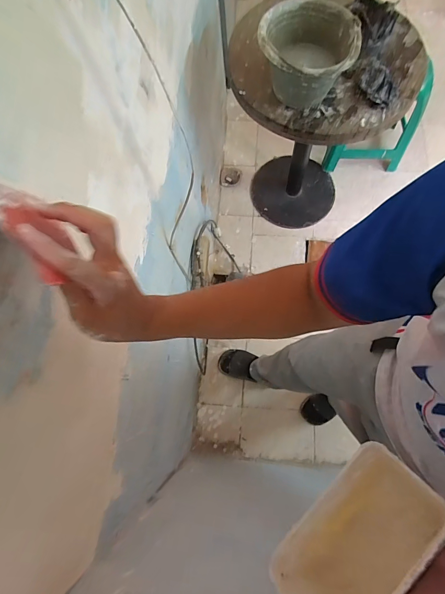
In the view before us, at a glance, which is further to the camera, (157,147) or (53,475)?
(157,147)

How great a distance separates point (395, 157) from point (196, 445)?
167.5 centimetres

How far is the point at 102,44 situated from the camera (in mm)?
465

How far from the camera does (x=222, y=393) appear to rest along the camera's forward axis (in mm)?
1442

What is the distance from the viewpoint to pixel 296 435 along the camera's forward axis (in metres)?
1.377

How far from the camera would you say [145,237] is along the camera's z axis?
2.350ft

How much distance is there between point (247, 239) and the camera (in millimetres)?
1624

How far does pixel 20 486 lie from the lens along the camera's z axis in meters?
0.368

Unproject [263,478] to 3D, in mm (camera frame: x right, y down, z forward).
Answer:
(132, 564, 1056)

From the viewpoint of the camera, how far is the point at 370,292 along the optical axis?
0.327 m

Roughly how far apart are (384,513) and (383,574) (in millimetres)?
75

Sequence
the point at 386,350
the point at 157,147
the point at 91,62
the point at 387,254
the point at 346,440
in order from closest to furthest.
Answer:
the point at 387,254 → the point at 91,62 → the point at 386,350 → the point at 157,147 → the point at 346,440

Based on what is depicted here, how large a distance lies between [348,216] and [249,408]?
1.043 meters

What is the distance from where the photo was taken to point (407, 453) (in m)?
0.528

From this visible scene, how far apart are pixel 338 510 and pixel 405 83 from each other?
1.087 meters

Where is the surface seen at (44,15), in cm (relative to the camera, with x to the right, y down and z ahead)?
(-18.6, -29.6, 34.1)

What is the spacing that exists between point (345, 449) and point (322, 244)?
3.022ft

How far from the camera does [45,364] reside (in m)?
0.403

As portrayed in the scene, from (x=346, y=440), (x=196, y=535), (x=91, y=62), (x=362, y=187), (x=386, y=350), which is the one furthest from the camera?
(x=362, y=187)

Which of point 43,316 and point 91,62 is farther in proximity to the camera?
point 91,62

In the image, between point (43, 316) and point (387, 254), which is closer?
point (387, 254)

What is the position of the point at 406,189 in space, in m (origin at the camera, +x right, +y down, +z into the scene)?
(0.165, -0.097, 0.280)

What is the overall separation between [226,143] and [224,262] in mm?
721
